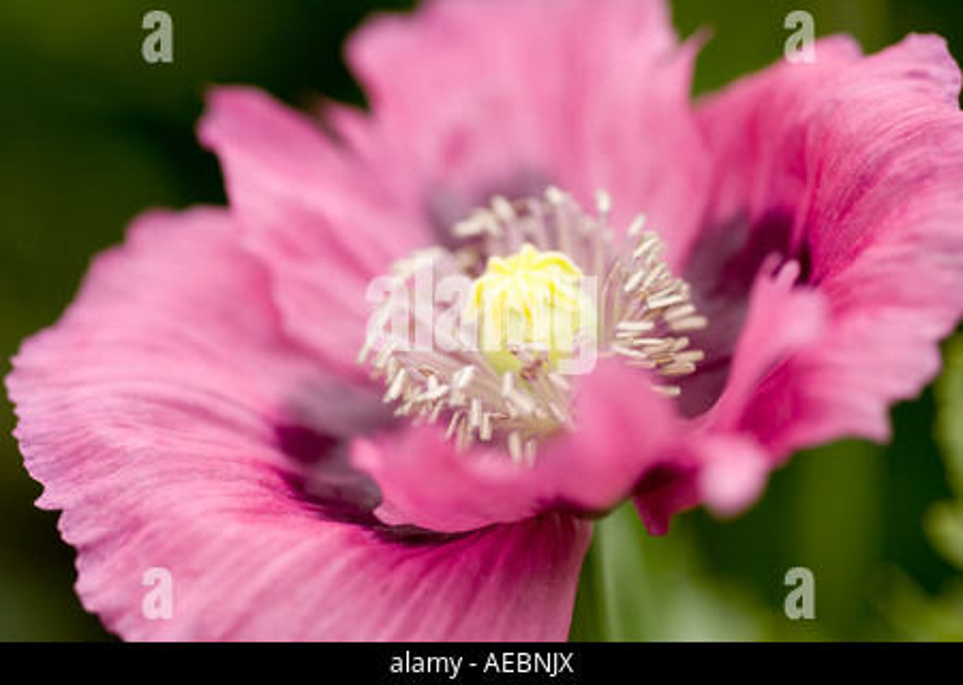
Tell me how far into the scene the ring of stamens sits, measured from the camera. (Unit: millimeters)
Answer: Depth: 205 millimetres.
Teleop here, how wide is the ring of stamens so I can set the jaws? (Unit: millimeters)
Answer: I'd say 32 millimetres.
